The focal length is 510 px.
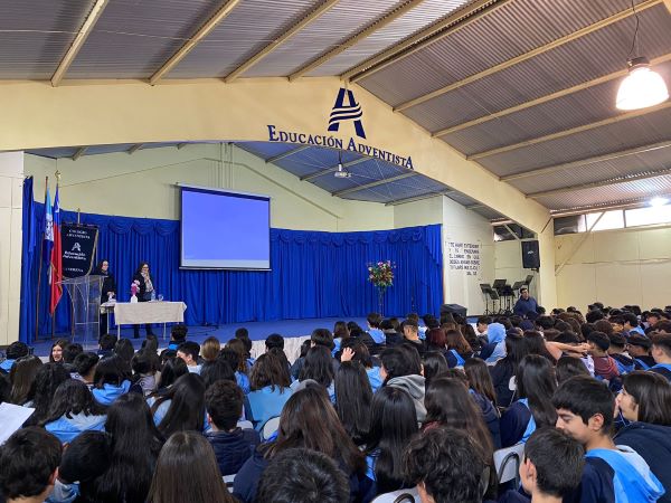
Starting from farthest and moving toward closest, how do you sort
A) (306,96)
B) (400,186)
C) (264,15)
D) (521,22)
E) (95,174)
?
(400,186)
(95,174)
(306,96)
(521,22)
(264,15)

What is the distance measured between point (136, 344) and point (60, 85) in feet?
12.6

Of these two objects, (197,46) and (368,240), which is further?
(368,240)

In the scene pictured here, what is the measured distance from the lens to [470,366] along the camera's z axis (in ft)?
9.24

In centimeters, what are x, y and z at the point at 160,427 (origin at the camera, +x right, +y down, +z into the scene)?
(-77, 77, 223)

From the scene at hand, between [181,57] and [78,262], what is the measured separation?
391cm

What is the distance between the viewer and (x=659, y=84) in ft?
13.3

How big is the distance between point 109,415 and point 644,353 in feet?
12.6

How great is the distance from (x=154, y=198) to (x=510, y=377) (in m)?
9.68

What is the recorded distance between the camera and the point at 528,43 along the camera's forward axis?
288 inches

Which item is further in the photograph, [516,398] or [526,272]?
[526,272]

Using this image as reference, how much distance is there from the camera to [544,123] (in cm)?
938

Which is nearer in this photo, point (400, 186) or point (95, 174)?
point (95, 174)

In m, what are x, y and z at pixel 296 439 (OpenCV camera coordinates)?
(-0.14, 0.66, 1.78)

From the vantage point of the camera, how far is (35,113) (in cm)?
596

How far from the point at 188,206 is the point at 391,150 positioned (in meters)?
4.83

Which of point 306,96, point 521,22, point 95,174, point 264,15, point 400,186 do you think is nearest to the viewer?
point 264,15

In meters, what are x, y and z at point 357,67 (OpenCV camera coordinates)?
(0.36, -3.06, 8.45)

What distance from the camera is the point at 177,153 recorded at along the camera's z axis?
1184cm

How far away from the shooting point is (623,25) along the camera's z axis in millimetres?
6793

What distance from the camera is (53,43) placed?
5.23m

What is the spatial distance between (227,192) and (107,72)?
5.72 meters

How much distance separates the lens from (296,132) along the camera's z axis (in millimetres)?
8164
